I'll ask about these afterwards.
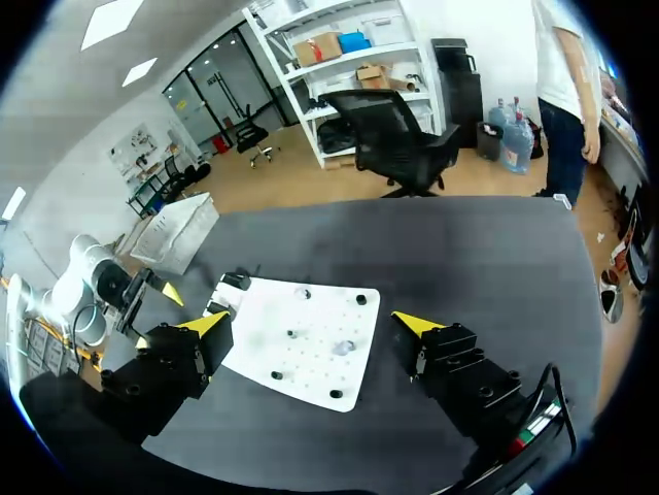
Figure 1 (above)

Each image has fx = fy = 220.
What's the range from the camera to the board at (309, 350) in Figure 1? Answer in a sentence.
The board at (309, 350) in Figure 1 sits 0.248 m from the camera.

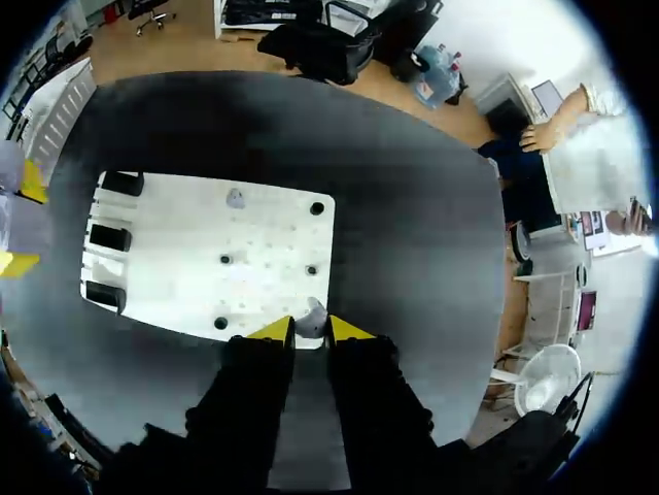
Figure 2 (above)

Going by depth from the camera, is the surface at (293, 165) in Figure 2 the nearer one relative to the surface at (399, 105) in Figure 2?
Yep

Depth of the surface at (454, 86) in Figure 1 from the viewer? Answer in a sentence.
The distance from the camera to the surface at (454, 86) in Figure 1 is 1.147 m.

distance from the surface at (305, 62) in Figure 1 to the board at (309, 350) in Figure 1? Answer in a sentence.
As the crow flies, the surface at (305, 62) in Figure 1 to the board at (309, 350) in Figure 1 is 1.694 m.

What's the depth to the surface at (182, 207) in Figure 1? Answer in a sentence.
Measured from the camera, the surface at (182, 207) in Figure 1 is 0.654 m away.

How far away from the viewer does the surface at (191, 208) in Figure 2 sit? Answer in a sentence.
Seen from the camera, the surface at (191, 208) in Figure 2 lies at a depth of 0.189 m.

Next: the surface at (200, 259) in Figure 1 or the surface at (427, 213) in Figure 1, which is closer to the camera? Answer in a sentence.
In the comparison between the surface at (200, 259) in Figure 1 and the surface at (427, 213) in Figure 1, the closer to the camera is the surface at (427, 213) in Figure 1.

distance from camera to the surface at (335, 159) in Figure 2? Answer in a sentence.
The surface at (335, 159) in Figure 2 is at a depth of 0.243 m.

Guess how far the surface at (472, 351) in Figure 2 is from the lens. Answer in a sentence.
Relative to the camera, the surface at (472, 351) in Figure 2 sits at a depth of 0.259 m.

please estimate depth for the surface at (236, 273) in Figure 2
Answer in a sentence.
Along the camera's viewing axis, the surface at (236, 273) in Figure 2 is 0.192 m out.

